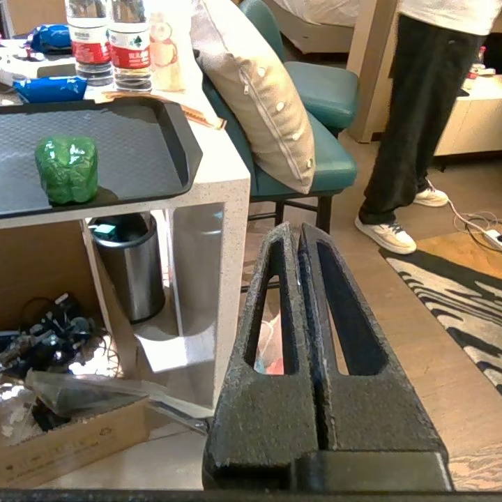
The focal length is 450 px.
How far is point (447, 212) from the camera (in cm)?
214.2
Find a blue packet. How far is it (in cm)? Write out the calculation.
Pixel: (50, 89)
Endpoints: (17, 92), (86, 87)
Size in the image = √((86 − 17)² + (92 − 87)²) = 69 px
True size ≈ 10.6 cm
Depth = focal length × true size / size in the image = 450 × 10.6 / 69 = 69.1 cm
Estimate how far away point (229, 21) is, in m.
0.89
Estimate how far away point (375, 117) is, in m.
2.51
